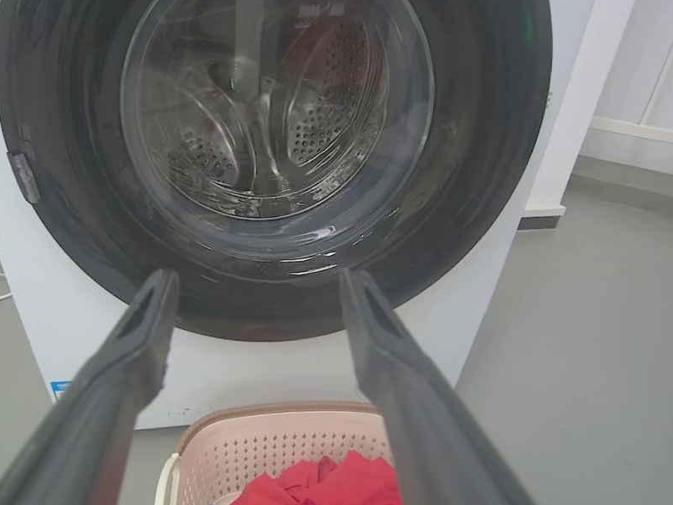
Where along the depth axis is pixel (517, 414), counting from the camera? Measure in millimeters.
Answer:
Approximately 756 millimeters.
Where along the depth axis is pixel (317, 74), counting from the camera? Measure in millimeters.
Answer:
Approximately 438 millimeters.
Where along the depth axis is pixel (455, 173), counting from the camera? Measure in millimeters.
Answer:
Approximately 449 millimeters.
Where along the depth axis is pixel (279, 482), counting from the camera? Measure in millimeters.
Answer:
Approximately 532 millimeters.
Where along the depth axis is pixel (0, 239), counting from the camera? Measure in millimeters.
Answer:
Approximately 384 millimeters.
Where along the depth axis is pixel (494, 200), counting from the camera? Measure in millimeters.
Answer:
Approximately 462 millimeters.
